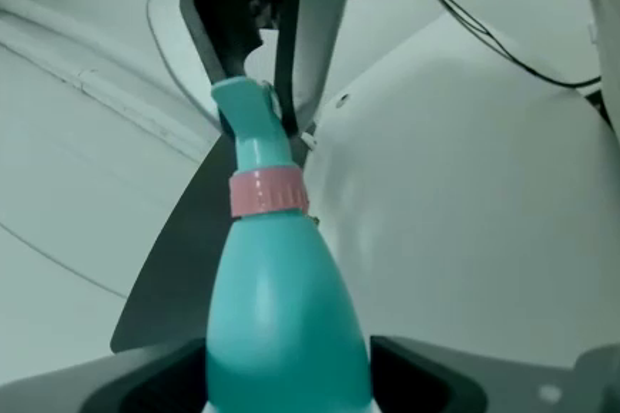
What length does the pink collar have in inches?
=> 1.3 in.
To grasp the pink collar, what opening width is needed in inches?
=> 0.8 in.
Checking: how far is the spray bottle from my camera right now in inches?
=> 3.2 in.
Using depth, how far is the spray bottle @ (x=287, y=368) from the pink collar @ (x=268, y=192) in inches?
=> 3.0 in.
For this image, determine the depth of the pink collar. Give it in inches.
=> 3.7 in.
